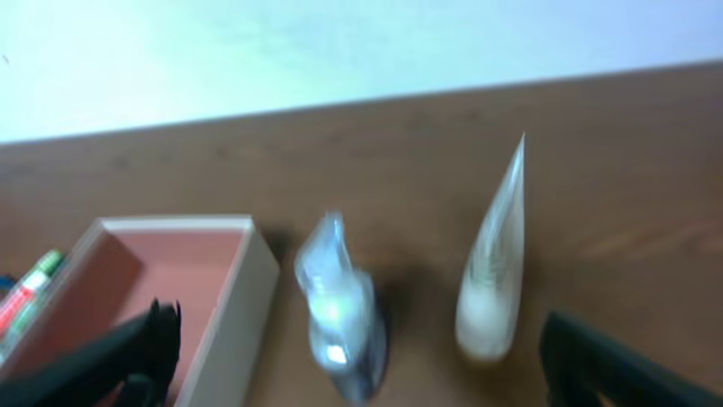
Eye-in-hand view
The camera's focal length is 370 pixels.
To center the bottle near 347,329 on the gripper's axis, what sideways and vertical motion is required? left by 0.3 in, then down by 4.6 in
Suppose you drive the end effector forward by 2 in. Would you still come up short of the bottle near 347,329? yes
